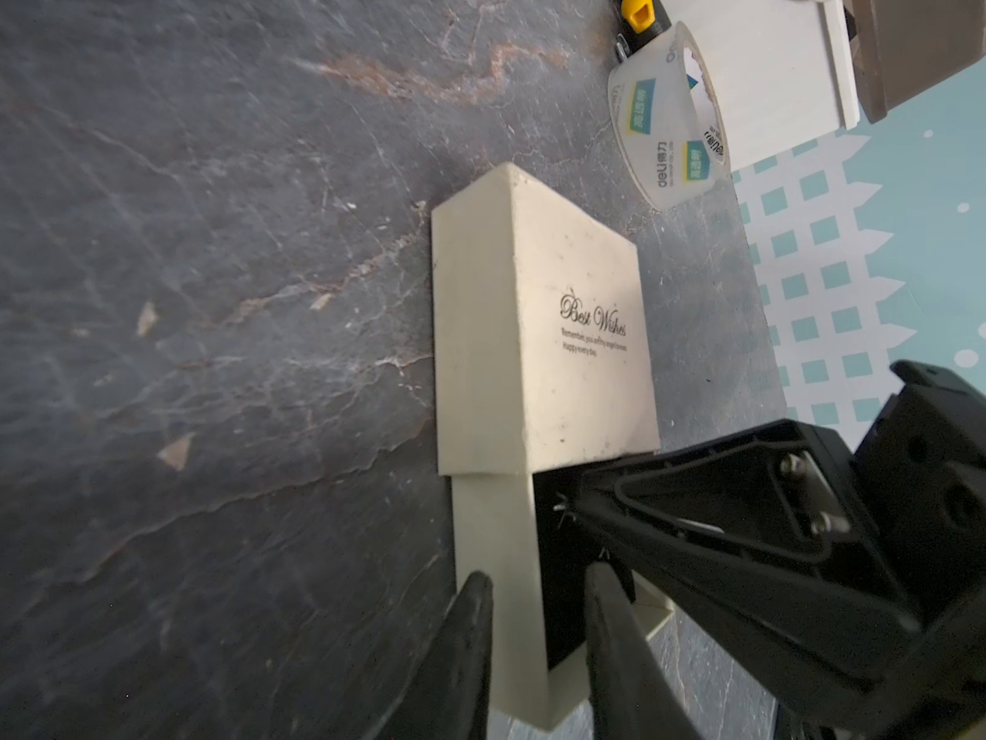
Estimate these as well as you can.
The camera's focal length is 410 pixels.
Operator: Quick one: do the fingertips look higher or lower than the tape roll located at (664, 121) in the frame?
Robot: lower
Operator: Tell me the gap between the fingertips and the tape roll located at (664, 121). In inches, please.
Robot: 10.6
